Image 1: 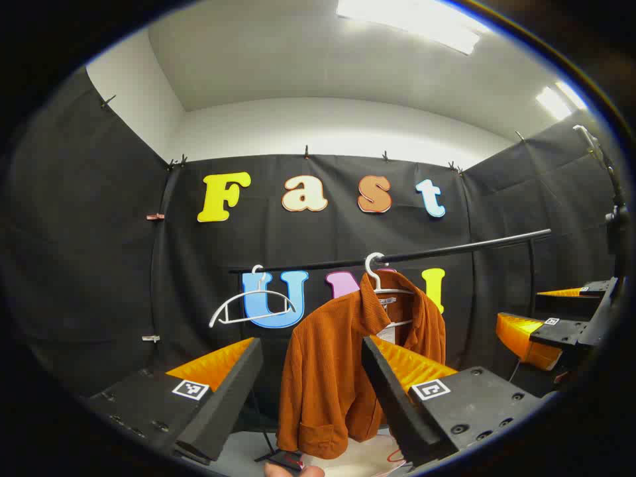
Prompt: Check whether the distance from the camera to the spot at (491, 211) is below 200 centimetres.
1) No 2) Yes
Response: 2

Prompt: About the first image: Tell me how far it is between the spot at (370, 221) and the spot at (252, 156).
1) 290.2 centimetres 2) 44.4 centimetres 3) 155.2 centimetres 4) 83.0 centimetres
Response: 4

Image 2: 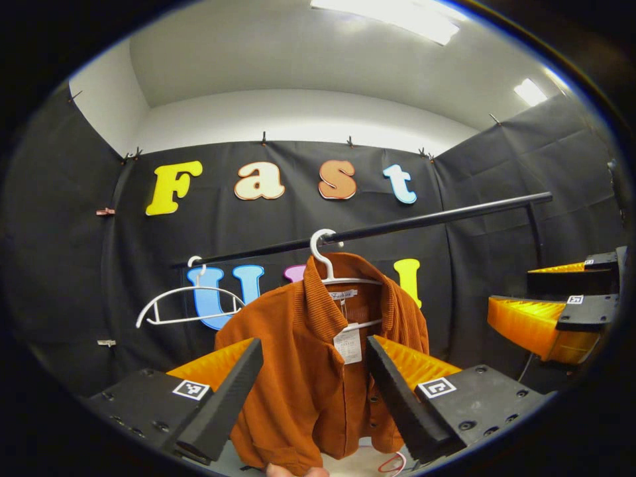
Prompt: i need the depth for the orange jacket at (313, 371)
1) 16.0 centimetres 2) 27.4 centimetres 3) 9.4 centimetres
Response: 2

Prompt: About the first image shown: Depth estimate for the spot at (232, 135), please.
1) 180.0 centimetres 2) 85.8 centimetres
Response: 1

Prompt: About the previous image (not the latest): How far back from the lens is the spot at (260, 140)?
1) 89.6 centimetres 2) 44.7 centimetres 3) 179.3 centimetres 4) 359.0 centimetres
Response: 3

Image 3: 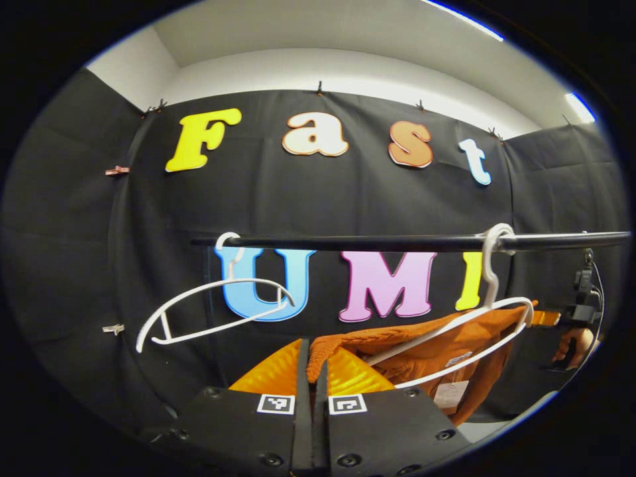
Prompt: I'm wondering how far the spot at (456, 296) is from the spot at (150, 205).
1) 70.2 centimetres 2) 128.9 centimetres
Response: 2

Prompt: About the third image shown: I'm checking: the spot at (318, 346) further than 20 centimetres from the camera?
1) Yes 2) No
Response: 2

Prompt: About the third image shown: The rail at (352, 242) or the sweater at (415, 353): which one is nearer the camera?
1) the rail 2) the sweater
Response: 2

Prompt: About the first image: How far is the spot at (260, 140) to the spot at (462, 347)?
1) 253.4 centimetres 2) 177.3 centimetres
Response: 1

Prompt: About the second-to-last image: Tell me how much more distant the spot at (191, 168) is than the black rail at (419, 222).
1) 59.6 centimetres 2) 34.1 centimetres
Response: 1

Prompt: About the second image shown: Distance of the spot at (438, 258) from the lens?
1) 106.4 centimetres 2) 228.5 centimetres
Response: 1

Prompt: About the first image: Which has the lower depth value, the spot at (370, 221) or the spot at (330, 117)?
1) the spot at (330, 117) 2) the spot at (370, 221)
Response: 2

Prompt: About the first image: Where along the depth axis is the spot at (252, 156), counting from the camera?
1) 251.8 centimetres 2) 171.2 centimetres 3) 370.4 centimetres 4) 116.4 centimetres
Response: 4

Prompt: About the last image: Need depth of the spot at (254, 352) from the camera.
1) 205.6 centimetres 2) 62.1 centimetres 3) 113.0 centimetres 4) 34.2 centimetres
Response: 2

